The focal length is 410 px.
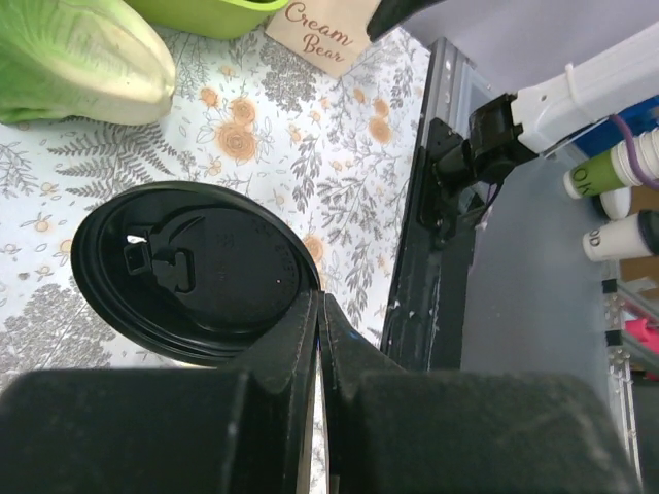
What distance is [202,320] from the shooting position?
0.168m

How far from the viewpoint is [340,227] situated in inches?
18.81

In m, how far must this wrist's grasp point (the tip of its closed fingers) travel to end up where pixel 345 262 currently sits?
0.319

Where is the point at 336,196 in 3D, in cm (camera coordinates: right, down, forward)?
(1.8, -6.6, 48.8)

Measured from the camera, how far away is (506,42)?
0.705 m

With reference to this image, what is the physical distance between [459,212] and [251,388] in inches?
23.59

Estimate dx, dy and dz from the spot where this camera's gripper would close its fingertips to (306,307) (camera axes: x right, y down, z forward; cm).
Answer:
(-0.3, -0.1, -2.8)

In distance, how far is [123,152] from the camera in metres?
0.367

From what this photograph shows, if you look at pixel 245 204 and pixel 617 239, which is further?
pixel 617 239

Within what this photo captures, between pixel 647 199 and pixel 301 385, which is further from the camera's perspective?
pixel 647 199

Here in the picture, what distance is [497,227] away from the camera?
0.655 m

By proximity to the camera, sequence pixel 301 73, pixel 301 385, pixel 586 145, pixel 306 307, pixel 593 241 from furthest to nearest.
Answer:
1. pixel 586 145
2. pixel 593 241
3. pixel 301 73
4. pixel 306 307
5. pixel 301 385

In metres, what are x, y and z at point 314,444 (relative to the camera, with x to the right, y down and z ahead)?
(-0.002, 0.057, 0.119)

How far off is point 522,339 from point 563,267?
215mm

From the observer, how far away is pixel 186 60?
42.9 centimetres

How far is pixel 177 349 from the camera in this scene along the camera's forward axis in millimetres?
167

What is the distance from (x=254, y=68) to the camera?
1.561 ft

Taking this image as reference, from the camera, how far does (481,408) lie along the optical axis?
0.032m

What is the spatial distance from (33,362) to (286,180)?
0.940ft

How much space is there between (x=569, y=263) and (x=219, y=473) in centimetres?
86.3

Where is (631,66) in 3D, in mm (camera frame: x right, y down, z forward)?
(296, -176, 380)

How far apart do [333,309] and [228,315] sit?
0.205ft

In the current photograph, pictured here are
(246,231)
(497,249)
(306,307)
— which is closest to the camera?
(306,307)

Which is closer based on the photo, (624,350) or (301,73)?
(301,73)

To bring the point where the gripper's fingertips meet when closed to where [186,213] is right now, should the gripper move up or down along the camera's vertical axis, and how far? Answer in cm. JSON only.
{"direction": "up", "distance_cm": 3.1}

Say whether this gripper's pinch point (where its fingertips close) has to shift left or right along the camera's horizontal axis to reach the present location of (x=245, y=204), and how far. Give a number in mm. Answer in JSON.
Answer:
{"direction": "left", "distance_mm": 24}

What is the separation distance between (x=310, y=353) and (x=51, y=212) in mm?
320
